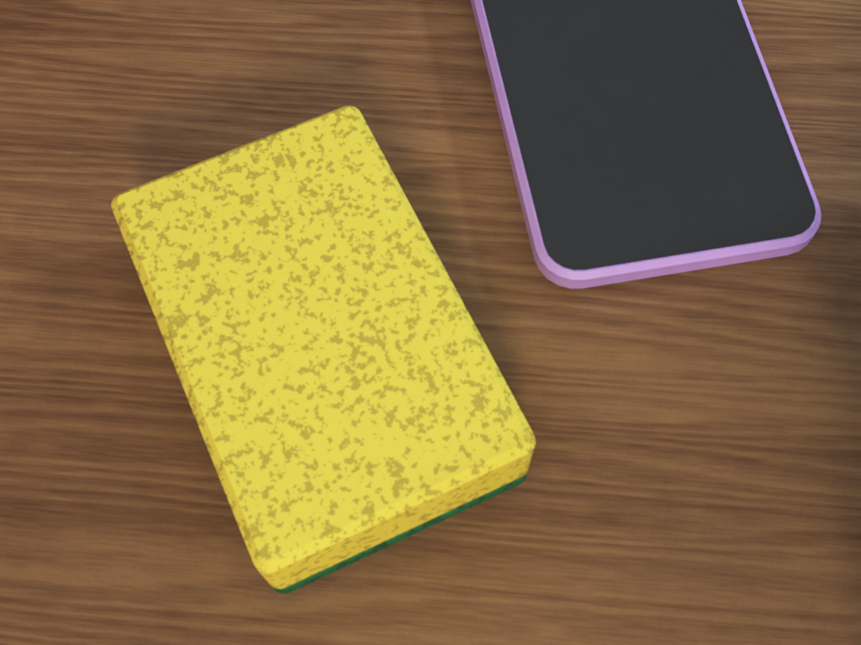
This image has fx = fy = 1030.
Of the sponge @ (321, 348) and pixel (450, 266), the lower depth value goes to the sponge @ (321, 348).
Pixel (695, 442) appears at a camera distance of 25.1 cm.
The distance from the sponge @ (321, 348) to pixel (232, 224) is 3.9 cm.
In this image, the depth of pixel (376, 306) is roughly 23.5 cm.
The actual distance between pixel (376, 306) and pixel (486, 377) is close to 3.0 cm.
Pixel (486, 377) has a depth from the camera of 22.7 cm.
